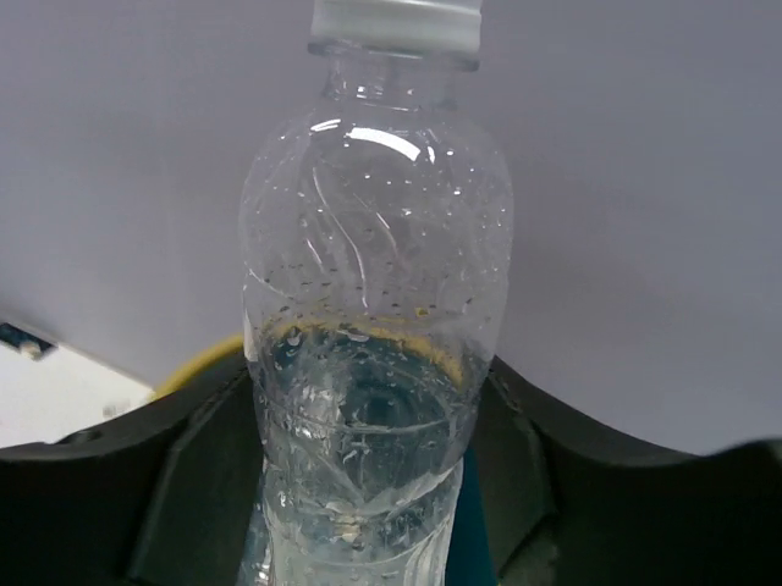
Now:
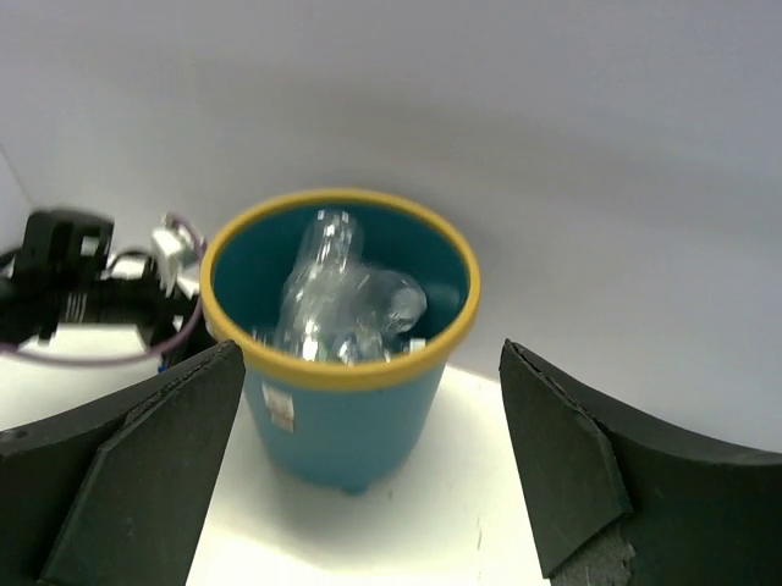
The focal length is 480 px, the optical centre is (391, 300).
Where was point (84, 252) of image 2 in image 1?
moved
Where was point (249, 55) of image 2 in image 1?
[238, 135]
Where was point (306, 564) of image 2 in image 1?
out of view
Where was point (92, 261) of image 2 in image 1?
moved
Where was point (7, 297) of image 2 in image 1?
moved
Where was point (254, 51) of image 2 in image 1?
[244, 131]
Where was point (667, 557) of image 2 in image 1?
on the gripper
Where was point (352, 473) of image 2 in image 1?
out of view
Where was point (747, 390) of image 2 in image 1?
out of view
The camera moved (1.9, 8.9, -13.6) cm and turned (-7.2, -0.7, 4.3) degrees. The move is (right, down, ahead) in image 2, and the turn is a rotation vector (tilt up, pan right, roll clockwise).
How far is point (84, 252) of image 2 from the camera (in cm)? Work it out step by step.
In image 1: it moved, so can't triangulate
Estimated depth ≈ 47.0 cm
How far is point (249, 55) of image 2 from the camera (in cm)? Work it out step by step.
In image 1: (238, 135)
Lens distortion: small
Corrected for the turn = (238, 135) rotated by (7.2, 0.7, -4.3) degrees = (222, 78)
Disparity in x = 222 − 249 = -27 px
Pixels from centre = 222 − 391 = -169 px
Depth = (focal length × move right − pixels from centre × move ahead) / disparity = (480 × 1.9 − (-169) × (-13.6)) / (-27) = (912 − 2298.4) / (-27) = -1386.4 / (-27) = 51.3 cm
